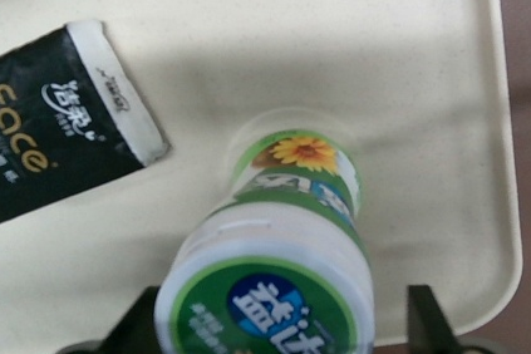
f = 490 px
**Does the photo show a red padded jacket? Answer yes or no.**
no

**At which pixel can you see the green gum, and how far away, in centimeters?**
<290, 197>, 12.8 cm

